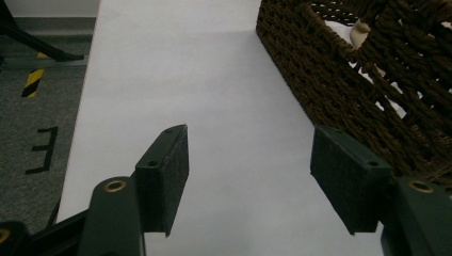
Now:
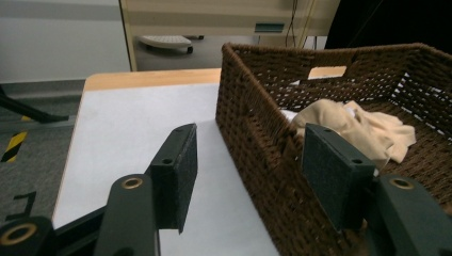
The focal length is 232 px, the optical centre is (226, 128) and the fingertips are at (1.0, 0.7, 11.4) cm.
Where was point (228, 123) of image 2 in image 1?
[276, 24]
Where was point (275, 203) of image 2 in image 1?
[343, 103]
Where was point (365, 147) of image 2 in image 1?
out of view
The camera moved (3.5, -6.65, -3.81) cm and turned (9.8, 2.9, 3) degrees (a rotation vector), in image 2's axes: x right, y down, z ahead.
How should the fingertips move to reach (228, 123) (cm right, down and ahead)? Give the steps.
Match in image 1: (276, 24)
Lens distortion: small
With the camera's turn undone = (276, 24) rotated by (-9.8, -2.9, -3) degrees = (257, 67)
Shift in y = 67 − 123 = -56 px
Pixels from centre = 67 − 128 = -61 px
Depth = (focal length × move down − pixels from centre × move ahead) ÷ shift = (232 × (-6.65) − (-61) × (-3.81)) ÷ (-56) = (-1542.8 − 232.41) ÷ (-56) = -1775.21 ÷ (-56) = 31.7 cm
Right of the camera = (x − centre x) × depth ÷ focal length = (228 − 226) × 31.7 ÷ 232 = 0.3 cm
Down from the camera = (y − centre y) × depth ÷ focal length = (123 − 128) × 31.7 ÷ 232 = -0.7 cm
From the fingertips = (right, down, depth) − fingertips = (0.3, -0.7, 31.7) − (1.0, 0.7, 11.4) = (-0.7, -1.4, 20.3) cm
Is that point where the fingertips would close? no
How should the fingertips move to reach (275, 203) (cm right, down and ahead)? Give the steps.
Match in image 1: (343, 103)
Lens distortion: small
With the camera's turn undone = (343, 103) rotated by (-9.8, -2.9, -3) degrees = (328, 137)
Shift in y = 137 − 203 = -66 px
Pixels from centre = 137 − 128 = 9 px
Depth = (focal length × move down − pixels from centre × move ahead) ÷ shift = (232 × (-6.65) − 9 × (-3.81)) ÷ (-66) = (-1542.8 − (-34.29)) ÷ (-66) = -1508.51 ÷ (-66) = 22.9 cm
Right of the camera = (x − centre x) × depth ÷ focal length = (275 − 226) × 22.9 ÷ 232 = 4.8 cm
Down from the camera = (y − centre y) × depth ÷ focal length = (203 − 128) × 22.9 ÷ 232 = 7.4 cm
From the fingertips = (right, down, depth) − fingertips = (4.8, 7.4, 22.9) − (1.0, 0.7, 11.4) = (3.8, 6.7, 11.5) cm
Is that point where the fingertips would close? no
